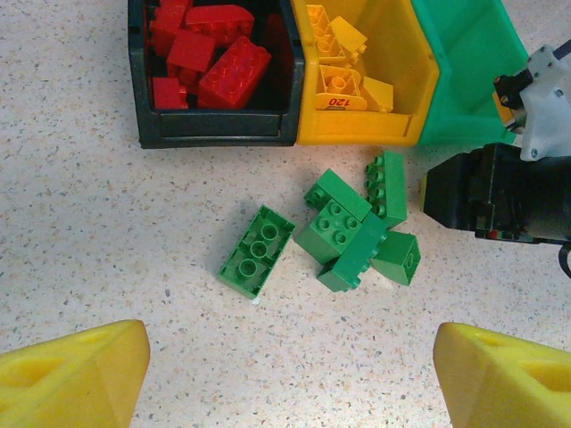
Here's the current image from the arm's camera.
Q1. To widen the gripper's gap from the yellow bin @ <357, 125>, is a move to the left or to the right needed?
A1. Left

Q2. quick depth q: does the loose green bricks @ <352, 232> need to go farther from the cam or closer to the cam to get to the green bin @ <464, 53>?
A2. Farther

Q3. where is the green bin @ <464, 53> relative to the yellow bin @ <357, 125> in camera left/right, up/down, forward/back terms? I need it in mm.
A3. Right by 146 millimetres, up by 110 millimetres, forward by 102 millimetres

